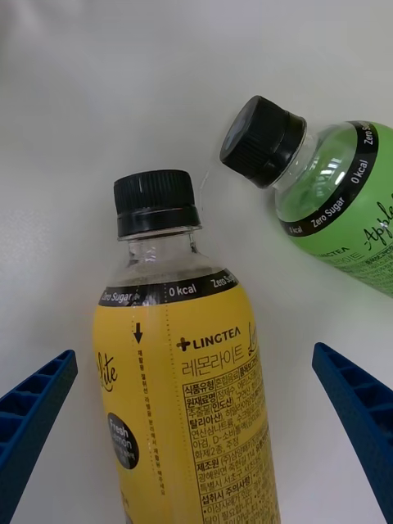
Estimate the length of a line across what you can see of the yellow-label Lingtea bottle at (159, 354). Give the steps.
Real size ≈ 5.8 cm
Opposite edges: (96, 362), (256, 342)
Apparent size = sqrt((256 - 96)^2 + (362 - 342)^2) = 161 px
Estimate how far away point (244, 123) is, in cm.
12.6
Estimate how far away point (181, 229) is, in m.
0.113
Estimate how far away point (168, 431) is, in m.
0.100
